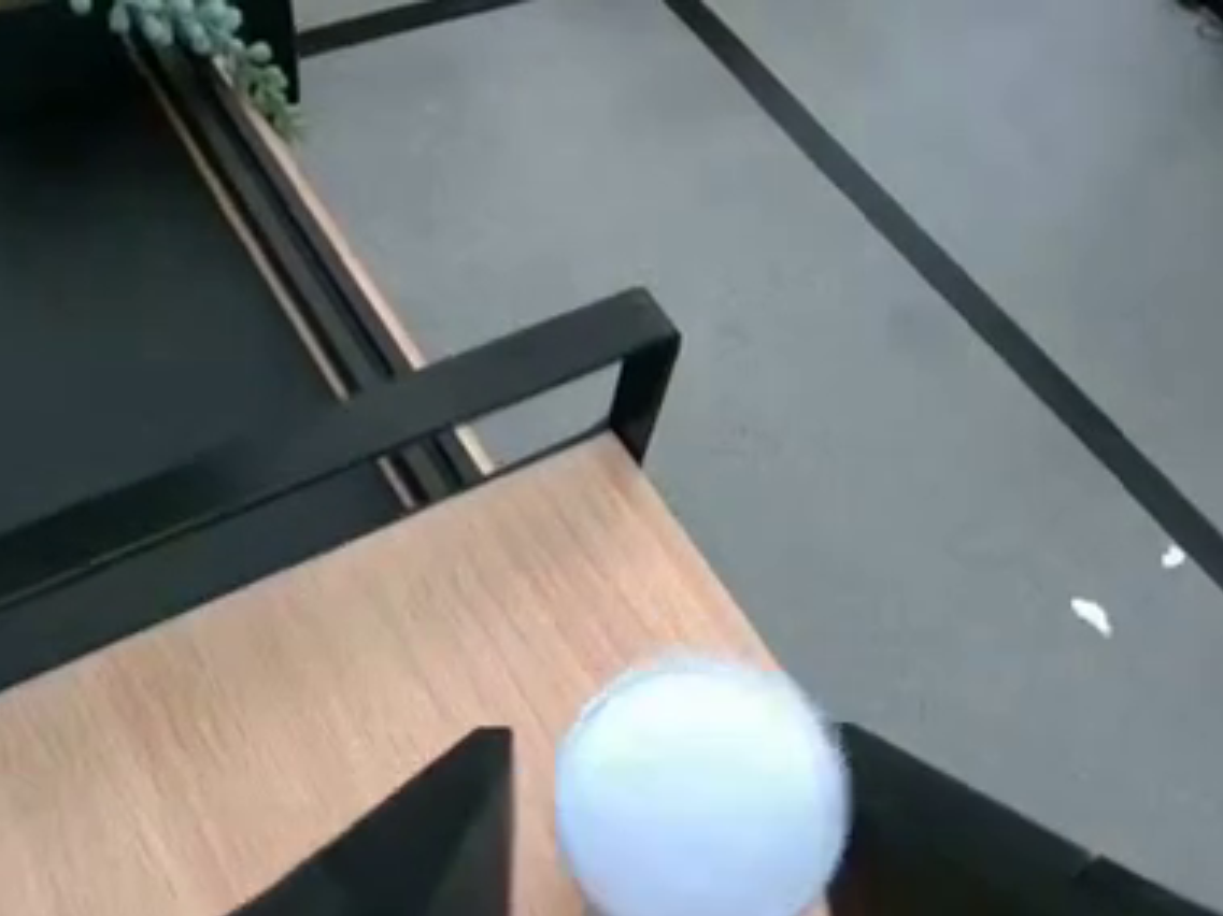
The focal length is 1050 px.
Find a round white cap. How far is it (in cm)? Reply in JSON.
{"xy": [701, 772], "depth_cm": 9.3}
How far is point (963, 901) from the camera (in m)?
0.073
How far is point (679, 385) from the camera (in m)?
1.499
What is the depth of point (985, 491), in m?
1.464
